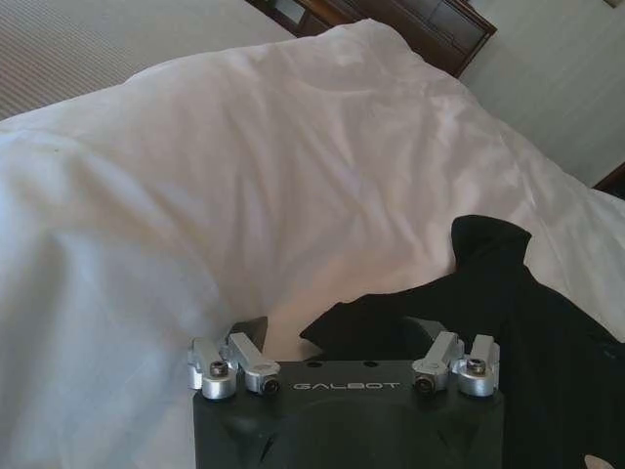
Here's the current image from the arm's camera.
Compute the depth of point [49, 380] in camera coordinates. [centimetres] Point [49, 380] sits about 11.6 centimetres away.
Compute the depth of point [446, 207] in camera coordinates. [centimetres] Point [446, 207] sits about 44.7 centimetres away.
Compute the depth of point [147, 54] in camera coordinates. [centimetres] Point [147, 54] sits about 68.3 centimetres away.
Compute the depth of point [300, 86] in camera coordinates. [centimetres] Point [300, 86] sits about 39.6 centimetres away.
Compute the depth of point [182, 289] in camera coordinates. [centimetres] Point [182, 289] sits about 16.0 centimetres away.
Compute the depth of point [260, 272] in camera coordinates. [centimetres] Point [260, 272] sits about 20.5 centimetres away.
